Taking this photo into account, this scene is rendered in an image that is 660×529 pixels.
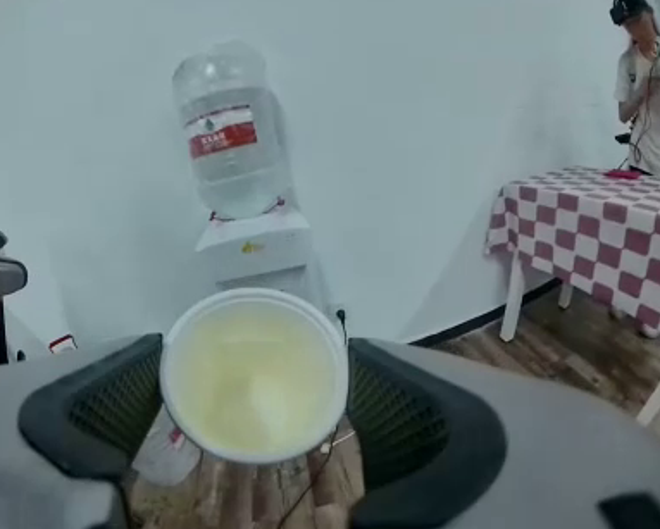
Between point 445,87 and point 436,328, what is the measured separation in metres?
1.05

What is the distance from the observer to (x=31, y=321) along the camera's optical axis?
29.42 inches

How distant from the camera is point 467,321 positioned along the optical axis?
132.8 cm

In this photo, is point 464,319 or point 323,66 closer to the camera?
point 323,66

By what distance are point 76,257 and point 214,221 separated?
0.66m

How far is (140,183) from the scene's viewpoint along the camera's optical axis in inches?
27.37

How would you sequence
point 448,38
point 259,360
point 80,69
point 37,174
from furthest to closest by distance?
point 448,38
point 37,174
point 80,69
point 259,360

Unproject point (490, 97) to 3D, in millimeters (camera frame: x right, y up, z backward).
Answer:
(720, 646, -930)

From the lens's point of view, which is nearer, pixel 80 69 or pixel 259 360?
pixel 259 360

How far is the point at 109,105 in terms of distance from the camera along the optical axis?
1.827ft

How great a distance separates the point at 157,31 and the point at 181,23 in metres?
0.09

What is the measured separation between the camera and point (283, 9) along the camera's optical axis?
60.7 centimetres

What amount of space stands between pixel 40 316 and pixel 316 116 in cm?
149.0

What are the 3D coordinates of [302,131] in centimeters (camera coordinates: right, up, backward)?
(-7.7, 43.8, -79.4)

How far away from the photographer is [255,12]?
1.925ft

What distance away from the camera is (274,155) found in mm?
630

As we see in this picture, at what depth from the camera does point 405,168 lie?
0.94 meters

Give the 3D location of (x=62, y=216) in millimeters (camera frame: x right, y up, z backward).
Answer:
(-986, 130, -643)

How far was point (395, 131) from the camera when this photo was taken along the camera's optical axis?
2.882 ft

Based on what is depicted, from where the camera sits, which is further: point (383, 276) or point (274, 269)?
point (383, 276)

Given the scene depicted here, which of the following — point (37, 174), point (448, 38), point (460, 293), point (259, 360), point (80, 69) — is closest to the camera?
point (259, 360)

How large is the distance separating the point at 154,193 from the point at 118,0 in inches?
29.54

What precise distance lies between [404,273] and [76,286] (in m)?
1.35
